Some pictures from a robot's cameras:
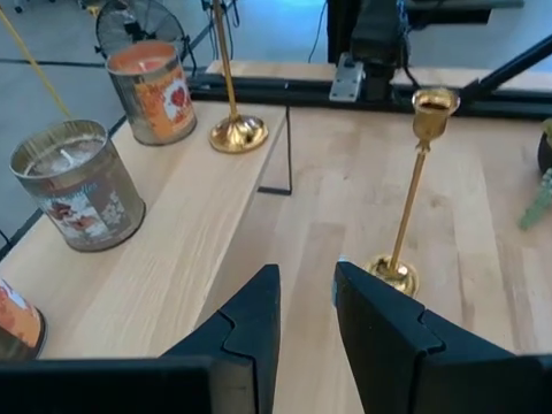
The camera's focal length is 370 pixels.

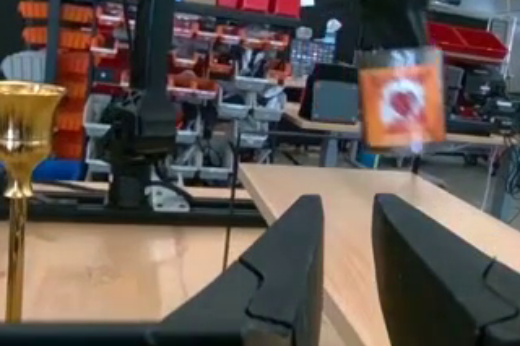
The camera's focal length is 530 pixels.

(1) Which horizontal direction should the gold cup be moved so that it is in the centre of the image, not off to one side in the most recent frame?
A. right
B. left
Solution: A.
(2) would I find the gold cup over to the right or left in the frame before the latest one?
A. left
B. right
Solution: B.
